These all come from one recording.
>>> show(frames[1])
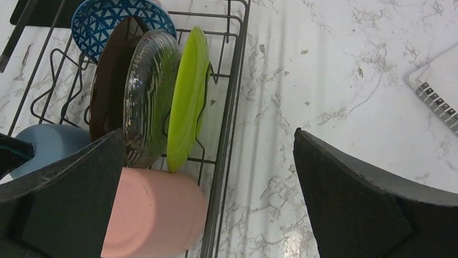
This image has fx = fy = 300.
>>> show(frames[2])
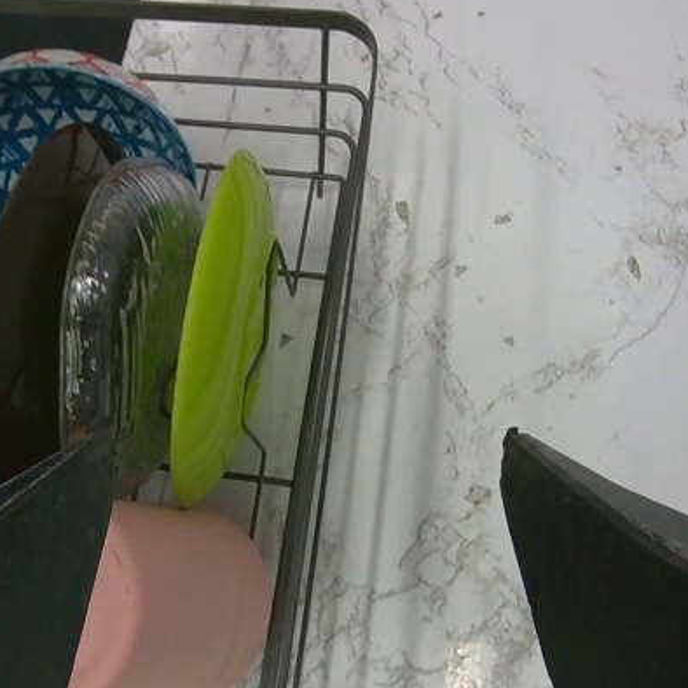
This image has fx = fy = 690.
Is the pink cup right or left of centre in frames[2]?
left

